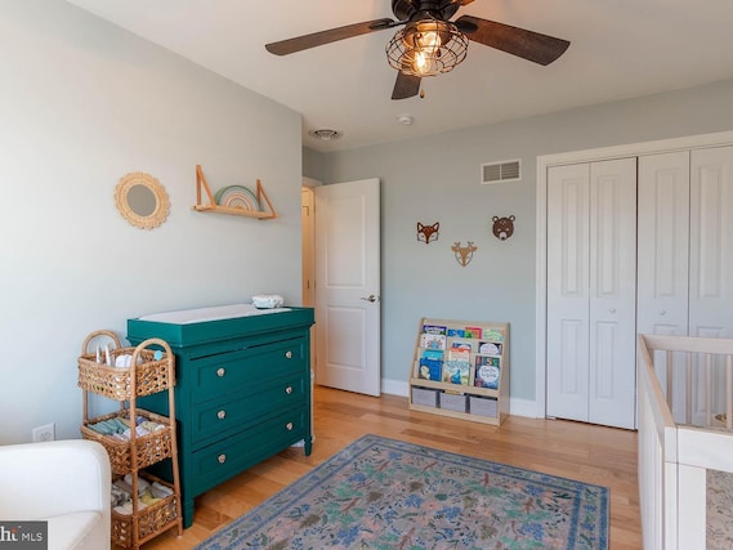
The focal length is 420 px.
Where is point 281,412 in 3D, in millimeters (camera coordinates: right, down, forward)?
(-492, 799, 2441)

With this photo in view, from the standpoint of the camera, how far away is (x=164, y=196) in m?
2.28

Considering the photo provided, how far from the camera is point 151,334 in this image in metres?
1.98

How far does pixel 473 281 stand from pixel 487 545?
2.11 metres

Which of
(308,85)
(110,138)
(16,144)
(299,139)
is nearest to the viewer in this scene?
(16,144)

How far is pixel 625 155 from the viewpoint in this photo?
2.95 m

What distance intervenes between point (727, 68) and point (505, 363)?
2.35 meters

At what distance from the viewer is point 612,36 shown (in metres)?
2.11

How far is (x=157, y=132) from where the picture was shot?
2.24m

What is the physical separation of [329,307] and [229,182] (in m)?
1.78

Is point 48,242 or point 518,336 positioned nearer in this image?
point 48,242

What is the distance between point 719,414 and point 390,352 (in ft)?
7.90

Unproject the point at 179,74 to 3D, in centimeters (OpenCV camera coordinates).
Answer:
(-104, -112, 234)

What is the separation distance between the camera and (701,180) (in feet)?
8.99

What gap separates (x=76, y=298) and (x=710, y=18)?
322 centimetres

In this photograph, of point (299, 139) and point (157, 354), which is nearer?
point (157, 354)

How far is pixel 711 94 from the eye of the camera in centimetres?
268

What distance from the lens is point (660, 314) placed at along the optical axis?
9.48 feet

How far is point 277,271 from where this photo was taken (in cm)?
300

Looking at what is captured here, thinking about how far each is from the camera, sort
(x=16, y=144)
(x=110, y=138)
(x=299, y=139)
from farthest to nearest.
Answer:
(x=299, y=139) > (x=110, y=138) > (x=16, y=144)

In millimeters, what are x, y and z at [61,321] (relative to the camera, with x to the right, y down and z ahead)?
(-1346, 205, 1869)

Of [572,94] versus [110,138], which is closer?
[110,138]

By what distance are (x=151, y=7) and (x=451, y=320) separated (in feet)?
9.55
